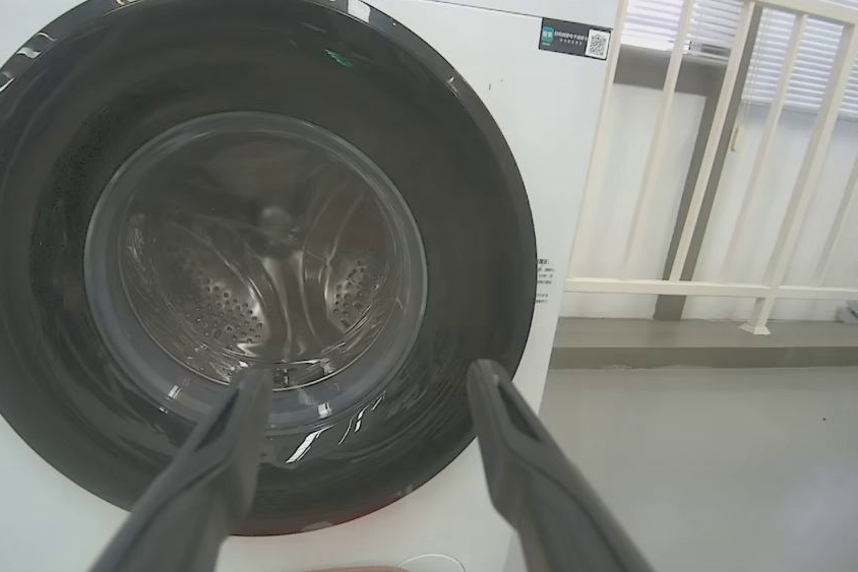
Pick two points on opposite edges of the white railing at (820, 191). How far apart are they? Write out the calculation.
Actual size ≈ 92.6 cm
Edge pixels: (800, 299), (854, 9)
Size in pixels = √((854 − 800)² + (299 − 9)²) = 295 px
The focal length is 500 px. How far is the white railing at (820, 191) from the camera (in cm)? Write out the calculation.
Depth = focal length × actual size / size in pixels = 500 × 92.6 / 295 = 156.9 cm
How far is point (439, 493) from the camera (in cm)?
57.9
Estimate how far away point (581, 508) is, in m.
0.07
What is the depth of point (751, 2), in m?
1.36
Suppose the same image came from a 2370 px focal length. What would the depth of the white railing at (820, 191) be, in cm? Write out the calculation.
Depth = focal length × actual size / size in pixels = 2370 × 92.6 / 295 = 743.9 cm
